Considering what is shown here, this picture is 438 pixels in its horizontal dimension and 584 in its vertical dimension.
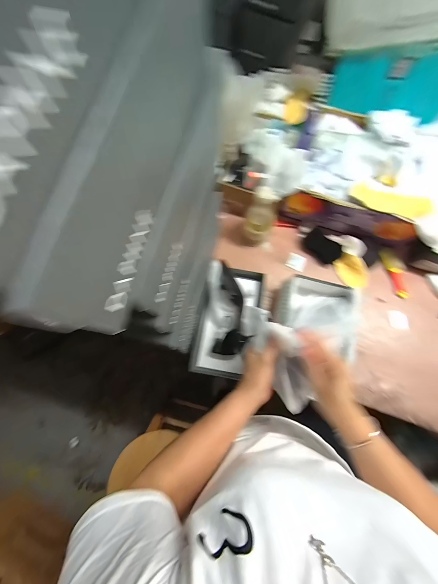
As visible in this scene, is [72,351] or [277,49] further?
[72,351]

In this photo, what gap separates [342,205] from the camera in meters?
0.61

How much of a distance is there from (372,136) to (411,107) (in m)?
0.14

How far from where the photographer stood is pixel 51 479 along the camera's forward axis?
3.395 ft

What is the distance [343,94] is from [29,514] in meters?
1.96

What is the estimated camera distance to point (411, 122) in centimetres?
63.3

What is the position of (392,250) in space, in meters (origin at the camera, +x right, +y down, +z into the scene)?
(0.532, -0.126, 0.692)

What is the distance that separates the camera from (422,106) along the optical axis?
1.949 feet

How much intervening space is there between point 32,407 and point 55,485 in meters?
0.41

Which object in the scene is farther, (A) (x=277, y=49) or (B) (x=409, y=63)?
(A) (x=277, y=49)

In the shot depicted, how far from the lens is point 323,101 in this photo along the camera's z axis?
0.66 meters

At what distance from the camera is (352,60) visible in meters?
0.64

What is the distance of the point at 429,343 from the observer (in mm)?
648

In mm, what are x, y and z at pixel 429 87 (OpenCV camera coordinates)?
(516, -500, 553)

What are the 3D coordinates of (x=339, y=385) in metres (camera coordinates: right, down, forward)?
(0.179, 0.138, 0.335)

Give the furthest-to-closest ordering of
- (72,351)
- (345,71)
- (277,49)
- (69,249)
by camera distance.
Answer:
(72,351) → (277,49) → (345,71) → (69,249)

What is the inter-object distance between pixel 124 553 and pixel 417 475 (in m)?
0.38

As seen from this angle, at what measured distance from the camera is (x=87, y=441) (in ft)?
3.75

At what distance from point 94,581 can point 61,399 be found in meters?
1.37

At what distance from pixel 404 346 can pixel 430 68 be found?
686 mm

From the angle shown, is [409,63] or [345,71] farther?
[345,71]

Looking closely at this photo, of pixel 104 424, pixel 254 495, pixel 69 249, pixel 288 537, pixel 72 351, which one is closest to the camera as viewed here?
pixel 69 249

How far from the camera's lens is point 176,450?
12.80 inches
